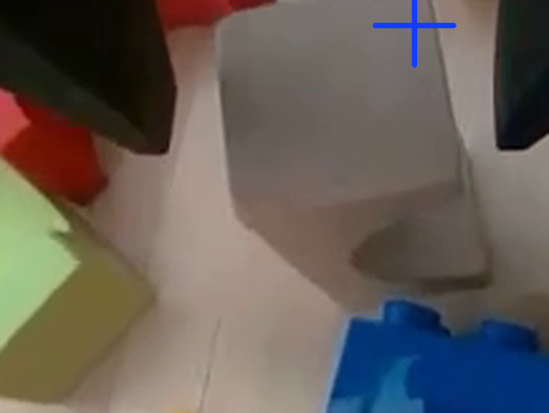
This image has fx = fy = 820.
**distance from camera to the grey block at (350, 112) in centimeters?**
~10.6cm

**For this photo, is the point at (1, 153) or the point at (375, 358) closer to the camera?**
The point at (375, 358)

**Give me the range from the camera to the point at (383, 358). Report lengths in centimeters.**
~12.4cm

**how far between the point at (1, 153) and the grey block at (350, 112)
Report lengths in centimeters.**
~8.1cm

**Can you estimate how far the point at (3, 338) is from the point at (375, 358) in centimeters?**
~6.5cm

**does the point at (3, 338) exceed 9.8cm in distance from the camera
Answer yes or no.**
Yes

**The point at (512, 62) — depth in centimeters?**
~8.9cm

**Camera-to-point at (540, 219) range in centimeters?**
~15.4cm

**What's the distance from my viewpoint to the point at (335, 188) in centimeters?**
~10.4cm

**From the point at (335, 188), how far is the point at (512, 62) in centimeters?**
~2.8cm

